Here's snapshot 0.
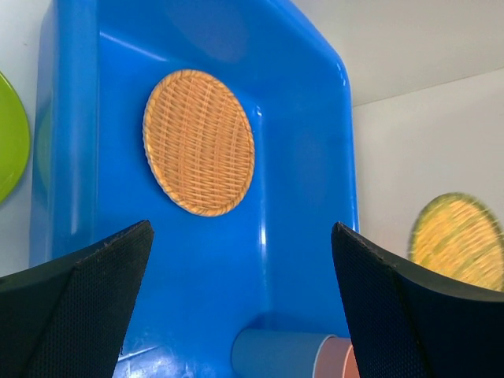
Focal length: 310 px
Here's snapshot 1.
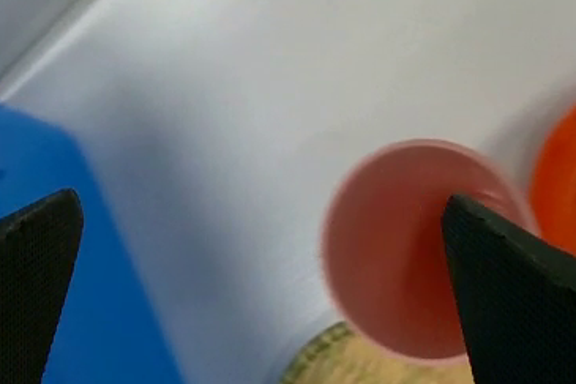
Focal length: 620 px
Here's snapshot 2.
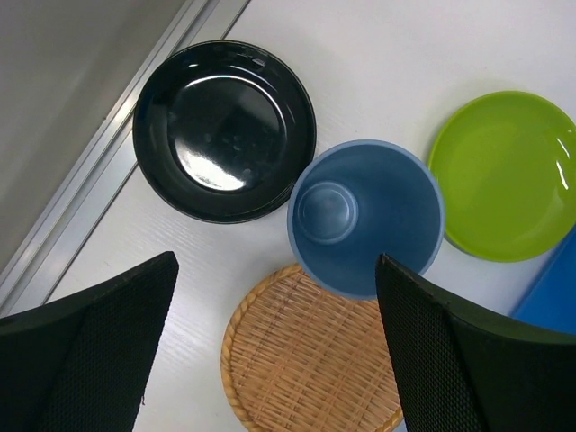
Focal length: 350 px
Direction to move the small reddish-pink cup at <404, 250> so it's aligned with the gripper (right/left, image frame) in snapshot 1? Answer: left
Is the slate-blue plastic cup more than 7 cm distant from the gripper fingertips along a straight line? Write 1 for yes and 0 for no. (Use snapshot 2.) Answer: 1
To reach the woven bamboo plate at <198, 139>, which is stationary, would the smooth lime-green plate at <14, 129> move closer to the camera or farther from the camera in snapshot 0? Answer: farther
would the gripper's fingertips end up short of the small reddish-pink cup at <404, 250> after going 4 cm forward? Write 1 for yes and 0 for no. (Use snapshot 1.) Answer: 1
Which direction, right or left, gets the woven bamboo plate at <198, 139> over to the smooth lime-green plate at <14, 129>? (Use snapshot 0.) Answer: left
